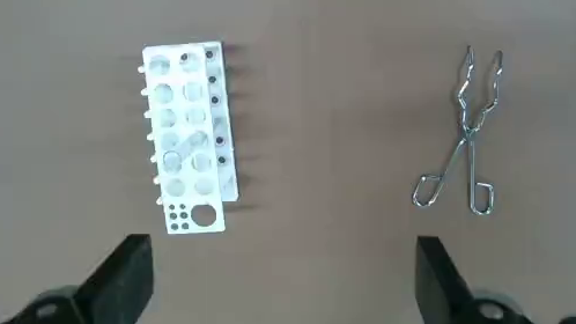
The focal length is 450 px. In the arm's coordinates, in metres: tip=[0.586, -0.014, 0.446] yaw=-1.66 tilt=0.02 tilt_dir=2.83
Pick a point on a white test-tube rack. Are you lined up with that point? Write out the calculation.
White test-tube rack: at (189, 137)
Where the gripper would land: (312, 84)
Offset right in the image: about -0.139 m
Offset up in the image: about -0.049 m
Image right, in the arm's axes = (cos(yaw), sin(yaw)) = (cos(-1.66), sin(-1.66)) = (-0.089, -0.996)
Image up, in the arm's axes = (-sin(yaw), cos(yaw)) = (0.996, -0.089)
Move = offset right * image right + offset up * image up = -0.139 * (-0.089, -0.996) + (-0.049) * (0.996, -0.089) = (-0.036, 0.143) m
New position = tip + move = (0.586, -0.014) + (-0.036, 0.143) = (0.550, 0.129) m
Distance to move = sqrt((-0.036)^2 + 0.143^2) = 0.147 m
Lined up (within 0.02 m)? 0.147 >= 0.02, so no
